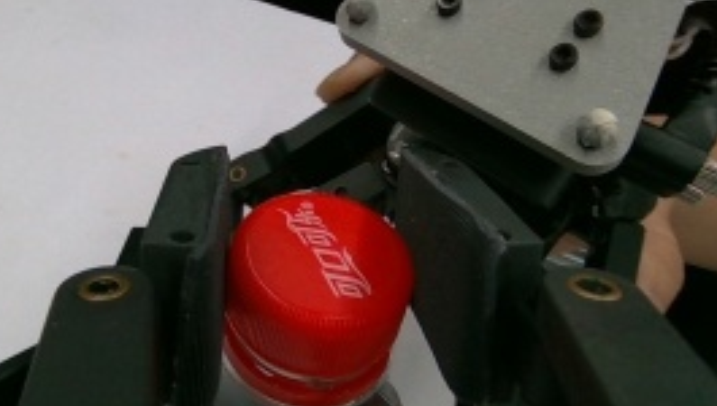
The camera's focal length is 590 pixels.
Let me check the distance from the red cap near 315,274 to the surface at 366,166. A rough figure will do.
I get 9cm.
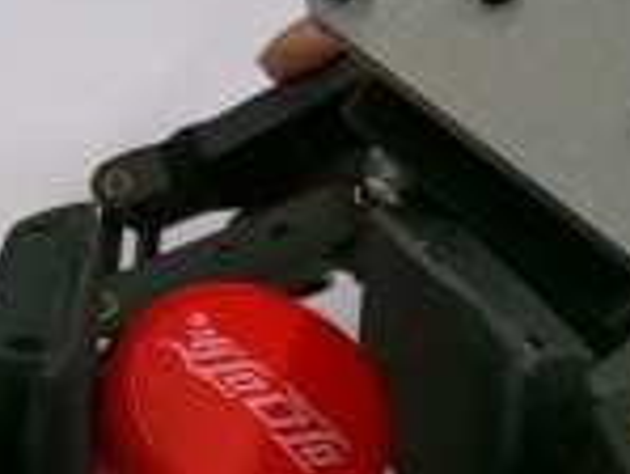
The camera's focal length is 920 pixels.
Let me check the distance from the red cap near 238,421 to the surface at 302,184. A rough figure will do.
I get 9cm.
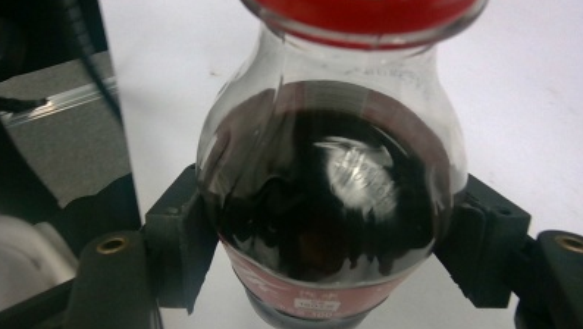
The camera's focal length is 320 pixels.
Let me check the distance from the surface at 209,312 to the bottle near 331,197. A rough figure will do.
I get 14cm.
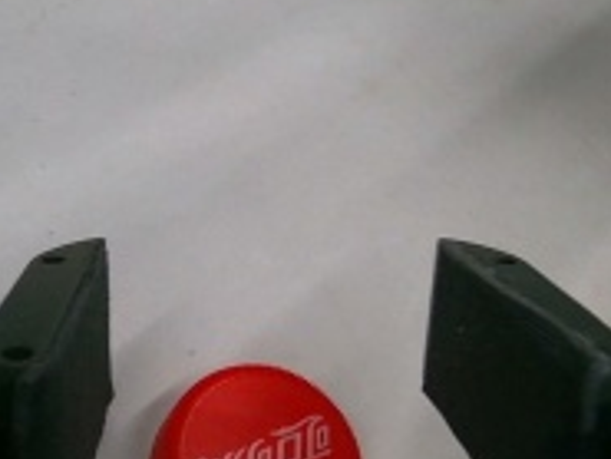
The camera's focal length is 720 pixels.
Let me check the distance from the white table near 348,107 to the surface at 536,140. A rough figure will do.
I get 5cm.
